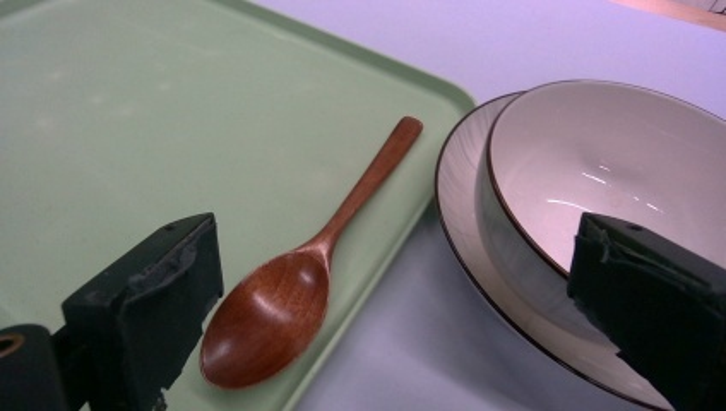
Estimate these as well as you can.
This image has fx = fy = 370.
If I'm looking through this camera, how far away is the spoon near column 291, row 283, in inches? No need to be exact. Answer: 6
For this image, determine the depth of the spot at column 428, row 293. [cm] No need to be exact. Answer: 18
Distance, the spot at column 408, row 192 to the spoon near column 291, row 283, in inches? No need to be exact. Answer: 3
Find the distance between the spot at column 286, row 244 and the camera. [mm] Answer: 192
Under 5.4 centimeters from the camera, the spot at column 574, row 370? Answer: no
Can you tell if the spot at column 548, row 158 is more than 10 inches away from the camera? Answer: no
